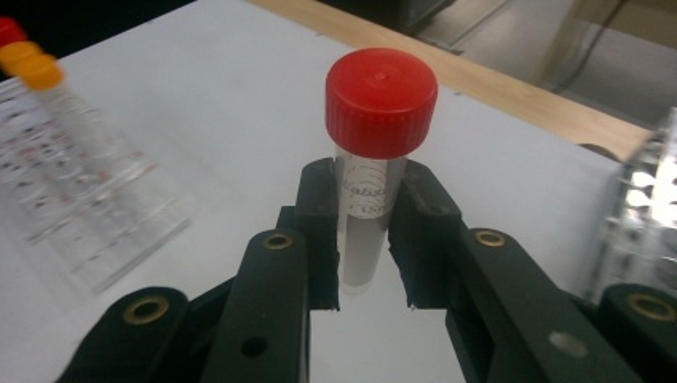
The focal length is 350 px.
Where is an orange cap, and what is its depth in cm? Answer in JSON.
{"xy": [39, 71], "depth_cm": 19.5}
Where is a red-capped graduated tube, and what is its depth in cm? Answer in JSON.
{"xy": [382, 83], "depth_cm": 5.6}
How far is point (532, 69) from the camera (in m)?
1.623
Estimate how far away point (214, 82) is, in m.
0.389
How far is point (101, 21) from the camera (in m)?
0.585
